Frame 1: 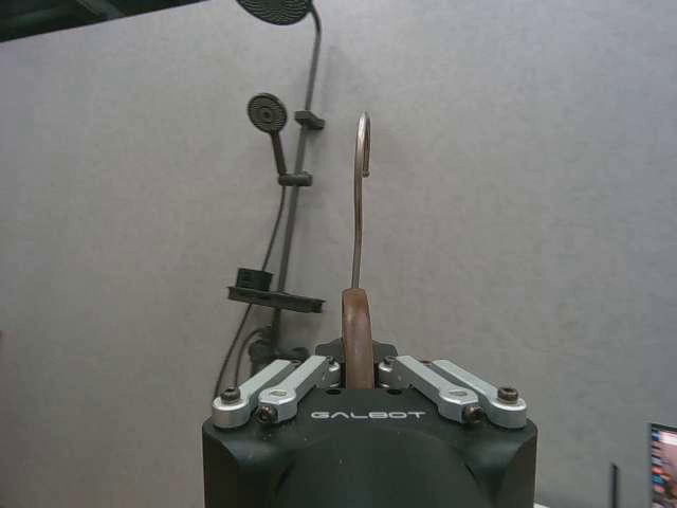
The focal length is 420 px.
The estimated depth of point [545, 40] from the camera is 1.08 m.
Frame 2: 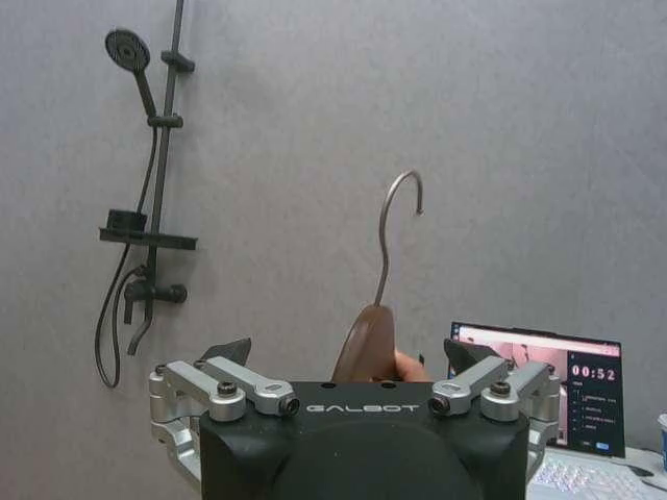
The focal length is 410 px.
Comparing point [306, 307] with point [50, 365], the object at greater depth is point [50, 365].
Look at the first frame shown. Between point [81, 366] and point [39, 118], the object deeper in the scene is point [39, 118].
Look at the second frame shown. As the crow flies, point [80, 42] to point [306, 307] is 1.23 m.
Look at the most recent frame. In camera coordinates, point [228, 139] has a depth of 1.27 m.
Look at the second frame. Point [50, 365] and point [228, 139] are 1.01 m apart.
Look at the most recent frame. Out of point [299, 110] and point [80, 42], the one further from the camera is point [80, 42].
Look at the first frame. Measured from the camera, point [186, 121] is 1.57 m away.
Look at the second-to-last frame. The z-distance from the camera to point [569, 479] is 0.95 m.
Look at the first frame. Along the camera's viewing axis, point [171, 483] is 1.40 m out.
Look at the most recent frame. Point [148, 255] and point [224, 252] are 0.23 m apart.
